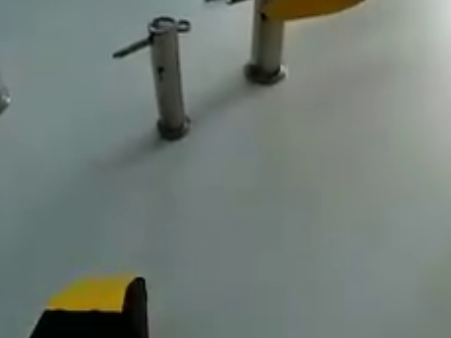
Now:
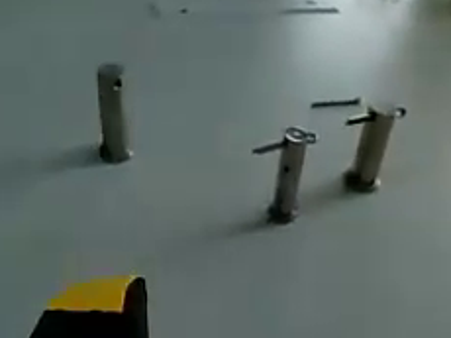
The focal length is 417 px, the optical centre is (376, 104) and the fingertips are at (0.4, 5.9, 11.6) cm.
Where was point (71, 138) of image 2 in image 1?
out of view
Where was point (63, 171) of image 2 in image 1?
out of view
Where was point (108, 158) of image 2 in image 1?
out of view
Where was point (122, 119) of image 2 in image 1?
out of view
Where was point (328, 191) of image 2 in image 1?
[226, 91]
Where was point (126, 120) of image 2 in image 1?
out of view
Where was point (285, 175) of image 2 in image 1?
[162, 78]
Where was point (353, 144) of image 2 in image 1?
[248, 30]
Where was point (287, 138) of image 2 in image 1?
[152, 31]
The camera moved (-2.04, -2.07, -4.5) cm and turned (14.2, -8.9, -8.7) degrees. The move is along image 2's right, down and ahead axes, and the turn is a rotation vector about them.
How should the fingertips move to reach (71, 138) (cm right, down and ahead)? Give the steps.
Same point in image 1: out of view, so can't triangulate
Depth ≈ 24.6 cm
Right of the camera ≈ -22.4 cm
Down from the camera ≈ 2.5 cm
Offset = (right, down, depth) - fingertips = (-22.4, 2.5, 24.6) - (0.4, 5.9, 11.6) = (-22.8, -3.4, 13.0) cm
Is that point where the fingertips would close? no
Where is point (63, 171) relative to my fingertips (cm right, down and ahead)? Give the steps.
Same point in image 1: out of view, so can't triangulate
Depth ≈ 21.9 cm
Right of the camera ≈ -20.9 cm
Down from the camera ≈ 4.5 cm
Offset = (right, down, depth) - fingertips = (-20.9, 4.5, 21.9) - (0.4, 5.9, 11.6) = (-21.3, -1.4, 10.3) cm
Is that point where the fingertips would close? no
